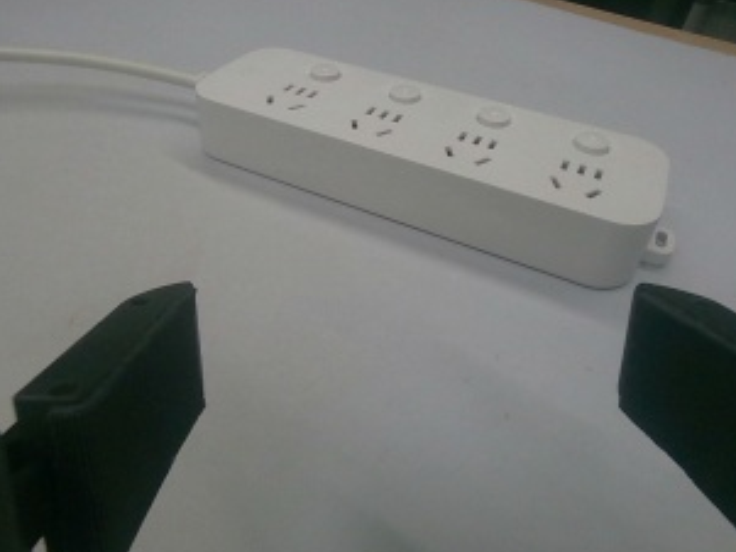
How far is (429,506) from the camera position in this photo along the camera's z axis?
5.41 inches

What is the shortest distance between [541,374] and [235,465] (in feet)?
0.319

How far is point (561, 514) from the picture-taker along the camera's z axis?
13.8cm

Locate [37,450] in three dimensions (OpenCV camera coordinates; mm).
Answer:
(-38, 20, 60)

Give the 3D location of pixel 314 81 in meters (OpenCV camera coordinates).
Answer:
(-0.025, -0.090, 0.245)

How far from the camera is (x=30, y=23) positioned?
358 millimetres

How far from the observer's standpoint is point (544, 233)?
195mm

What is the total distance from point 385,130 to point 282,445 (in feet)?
0.429

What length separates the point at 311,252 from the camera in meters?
0.206

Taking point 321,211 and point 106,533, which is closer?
point 106,533

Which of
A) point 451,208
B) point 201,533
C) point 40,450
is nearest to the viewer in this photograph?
point 40,450

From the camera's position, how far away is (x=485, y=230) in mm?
205

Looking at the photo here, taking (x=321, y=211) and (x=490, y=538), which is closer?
(x=490, y=538)

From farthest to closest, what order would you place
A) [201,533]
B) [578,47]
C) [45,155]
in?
[578,47] → [45,155] → [201,533]

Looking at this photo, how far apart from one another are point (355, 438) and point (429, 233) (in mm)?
98

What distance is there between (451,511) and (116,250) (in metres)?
0.150

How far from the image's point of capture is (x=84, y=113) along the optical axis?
27.2 centimetres

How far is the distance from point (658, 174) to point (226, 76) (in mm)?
188

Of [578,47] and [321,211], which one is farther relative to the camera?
[578,47]

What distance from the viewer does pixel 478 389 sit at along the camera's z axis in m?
0.165

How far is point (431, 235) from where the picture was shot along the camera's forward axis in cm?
21.8

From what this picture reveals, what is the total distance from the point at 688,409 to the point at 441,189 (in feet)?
0.436

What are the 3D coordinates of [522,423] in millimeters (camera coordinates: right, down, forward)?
(45, 43, 157)
